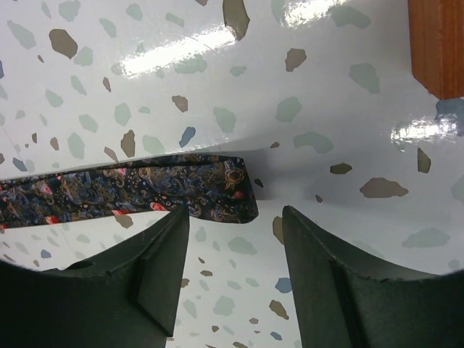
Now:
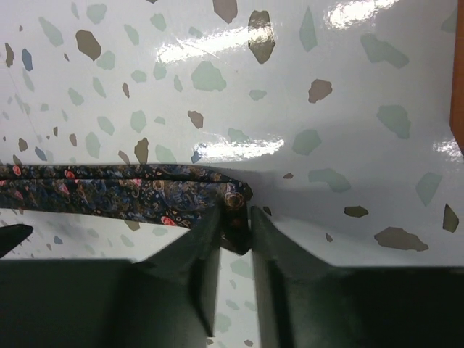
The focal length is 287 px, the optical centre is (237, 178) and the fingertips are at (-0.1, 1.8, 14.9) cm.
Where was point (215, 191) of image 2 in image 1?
[210, 171]
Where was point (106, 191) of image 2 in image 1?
[90, 183]
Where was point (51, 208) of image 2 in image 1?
[33, 215]
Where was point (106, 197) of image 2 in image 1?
[91, 189]
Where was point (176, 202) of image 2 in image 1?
[165, 187]
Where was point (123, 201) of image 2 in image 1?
[108, 192]
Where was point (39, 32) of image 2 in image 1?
[9, 36]
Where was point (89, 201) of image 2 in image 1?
[74, 197]
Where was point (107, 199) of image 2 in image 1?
[93, 191]
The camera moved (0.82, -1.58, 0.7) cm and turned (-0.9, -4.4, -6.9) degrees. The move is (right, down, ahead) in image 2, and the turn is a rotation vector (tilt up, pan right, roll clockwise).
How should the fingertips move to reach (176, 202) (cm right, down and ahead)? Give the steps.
In image 1: (165, 187)
Lens distortion: small
Corrected for the turn = (165, 187) rotated by (0.9, 4.4, 6.9) degrees = (188, 175)
Parallax in y = 175 − 202 = -27 px
Pixels from centre = 175 − 178 = -3 px
Depth = (focal length × move down − pixels from centre × move ahead) / parallax = (287 × (-1.58) − (-3) × 0.7) / (-27) = (-453.46 − (-2.1)) / (-27) = -451.36 / (-27) = 16.7 cm
Right of the camera = (x − centre x) × depth / focal length = (176 − 237) × 16.7 / 287 = -3.5 cm
Down from the camera = (y − centre y) × depth / focal length = (202 − 178) × 16.7 / 287 = 1.4 cm
From the fingertips = (right, down, depth) − fingertips = (-3.5, 1.4, 16.7) − (-0.1, 1.8, 14.9) = (-3.4, -0.4, 1.8) cm
Between the fingers? maybe
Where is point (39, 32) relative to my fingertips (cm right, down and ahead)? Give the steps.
In image 1: (9, 36)
Lens distortion: small
Corrected for the turn = (9, 36) rotated by (0.9, 4.4, 6.9) degrees = (59, 14)
Parallax in x = 59 − 39 = 20 px
Pixels from centre = 59 − 237 = -178 px
Depth = (focal length × move right − pixels from centre × move ahead) / parallax = (287 × 0.82 − (-178) × 0.7) / 20 = (235.34 − (-124.6)) / 20 = 359.94 / 20 = 18.0 cm
Right of the camera ≈ -12.7 cm
Down from the camera ≈ -9.3 cm
From the fingertips = (right, down, depth) − fingertips = (-12.7, -9.3, 18.0) − (-0.1, 1.8, 14.9) = (-12.6, -11.1, 3.1) cm
Between the fingers? no
